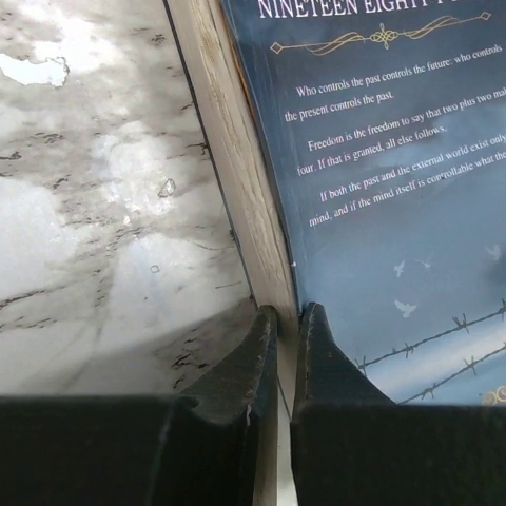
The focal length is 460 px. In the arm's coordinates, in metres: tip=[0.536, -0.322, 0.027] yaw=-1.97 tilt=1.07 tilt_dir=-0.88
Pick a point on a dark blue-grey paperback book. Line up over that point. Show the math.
Dark blue-grey paperback book: at (411, 190)
Going straight down, the gripper lands at: (266, 312)
Offset right in the image ≈ 0.032 m
Offset up in the image ≈ 0.042 m
Image right, in the arm's axes = (cos(yaw), sin(yaw)) = (cos(-1.97), sin(-1.97)) = (-0.389, -0.921)
Image up, in the arm's axes = (-sin(yaw), cos(yaw)) = (0.921, -0.389)
Move = offset right · image right + offset up · image up = 0.032 · (-0.389, -0.921) + 0.042 · (0.921, -0.389) = (0.026, -0.046) m
Target = tip + move = (0.536, -0.322) + (0.026, -0.046) = (0.562, -0.368) m
Distance to move = √(0.026² + (-0.046)²) = 0.053 m
Lined up before moving (within 0.02 m)? 0.053 ≥ 0.02, so no
